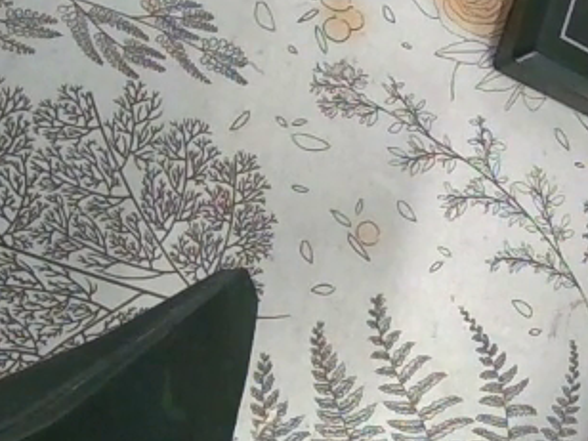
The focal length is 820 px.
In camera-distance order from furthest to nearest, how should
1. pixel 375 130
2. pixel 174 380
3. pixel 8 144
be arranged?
pixel 375 130
pixel 8 144
pixel 174 380

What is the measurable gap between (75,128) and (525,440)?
165 millimetres

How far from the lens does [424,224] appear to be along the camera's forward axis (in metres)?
0.257

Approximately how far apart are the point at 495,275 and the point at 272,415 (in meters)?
0.081

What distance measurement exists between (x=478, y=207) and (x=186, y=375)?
0.158 meters

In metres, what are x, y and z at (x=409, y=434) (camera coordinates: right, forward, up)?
(0.036, 0.253, -0.066)

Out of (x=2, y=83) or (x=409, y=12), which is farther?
(x=409, y=12)

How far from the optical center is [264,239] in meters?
0.245

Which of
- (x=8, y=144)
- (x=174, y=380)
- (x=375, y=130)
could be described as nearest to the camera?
(x=174, y=380)

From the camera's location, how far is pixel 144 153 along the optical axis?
23.9 centimetres

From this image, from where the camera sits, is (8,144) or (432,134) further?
(432,134)

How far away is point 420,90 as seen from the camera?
10.15 inches

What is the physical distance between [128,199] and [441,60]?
0.337 feet

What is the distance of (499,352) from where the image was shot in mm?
261

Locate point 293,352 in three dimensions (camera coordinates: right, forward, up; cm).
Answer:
(0.1, 24.6, -3.8)

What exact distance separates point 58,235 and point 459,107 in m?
0.122

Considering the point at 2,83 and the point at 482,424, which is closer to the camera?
the point at 2,83

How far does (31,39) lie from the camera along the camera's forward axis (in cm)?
23.3

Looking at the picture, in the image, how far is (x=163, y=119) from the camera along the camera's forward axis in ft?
0.787

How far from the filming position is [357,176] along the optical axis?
0.827 feet

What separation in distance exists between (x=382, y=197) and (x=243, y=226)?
4.3cm

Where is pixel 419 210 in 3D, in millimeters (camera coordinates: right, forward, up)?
(39, 256, 3)

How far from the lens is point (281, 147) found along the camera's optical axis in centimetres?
24.7
